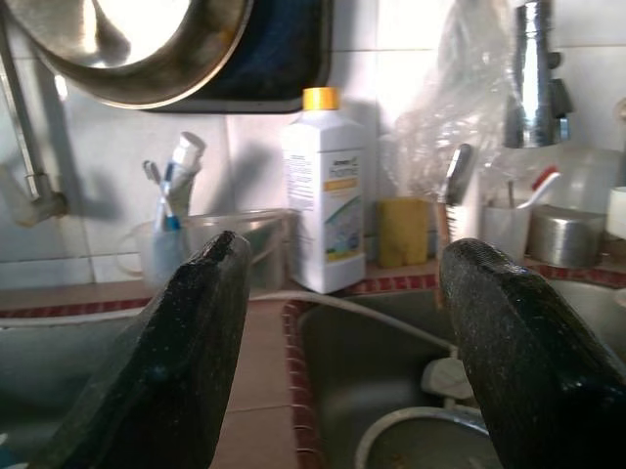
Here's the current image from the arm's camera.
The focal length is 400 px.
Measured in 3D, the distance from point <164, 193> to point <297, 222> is 6 inches.
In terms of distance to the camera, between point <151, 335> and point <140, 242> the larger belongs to point <140, 242>.
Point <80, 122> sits 19 inches from the camera.
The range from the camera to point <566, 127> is 13 inches.
